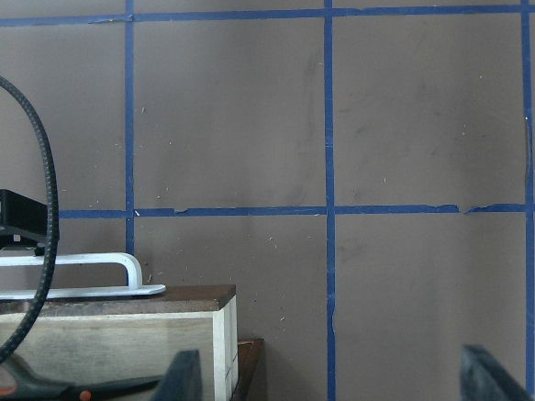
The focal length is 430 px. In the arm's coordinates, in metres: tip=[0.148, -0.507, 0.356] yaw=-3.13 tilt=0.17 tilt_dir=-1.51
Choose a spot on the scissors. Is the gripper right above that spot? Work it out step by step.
Scissors: at (31, 399)
Where the gripper would land: (311, 271)
Offset right in the image ≈ -0.224 m
Offset up in the image ≈ -0.079 m
Image right, in the arm's axes = (cos(yaw), sin(yaw)) = (cos(-3.13), sin(-3.13)) = (-1.000, -0.012)
Image up, in the arm's axes = (-sin(yaw), cos(yaw)) = (0.012, -1.000)
Move = offset right × image right + offset up × image up = -0.224 × (-1.000, -0.012) + (-0.079) × (0.012, -1.000) = (0.223, 0.082) m
Goal = tip + move = (0.148, -0.507) + (0.223, 0.082) = (0.371, -0.425) m
Length of the move = √(0.223² + 0.082²) = 0.238 m
Lined up (within 0.02 m)? 0.238 ≥ 0.02, so no
